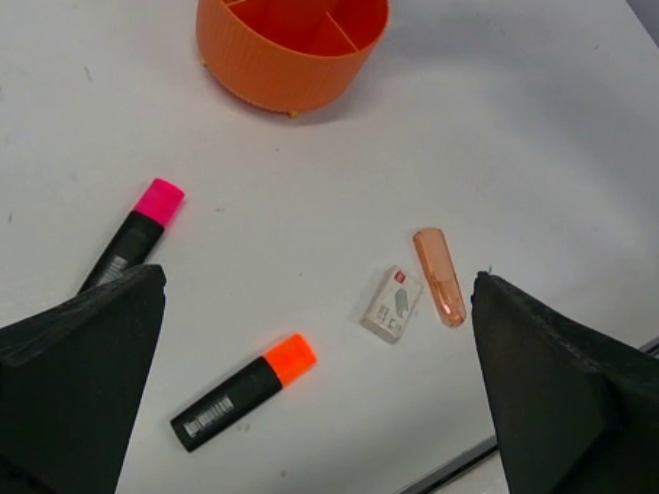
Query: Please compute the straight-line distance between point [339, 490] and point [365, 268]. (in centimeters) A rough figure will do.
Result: roughly 17 cm
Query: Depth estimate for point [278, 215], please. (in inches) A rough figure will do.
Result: roughly 18 in
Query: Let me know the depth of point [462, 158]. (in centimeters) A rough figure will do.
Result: roughly 55 cm
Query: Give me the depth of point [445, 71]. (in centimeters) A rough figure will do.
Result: roughly 59 cm
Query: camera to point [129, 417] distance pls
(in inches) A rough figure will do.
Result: roughly 5 in
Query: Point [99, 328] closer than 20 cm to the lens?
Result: yes
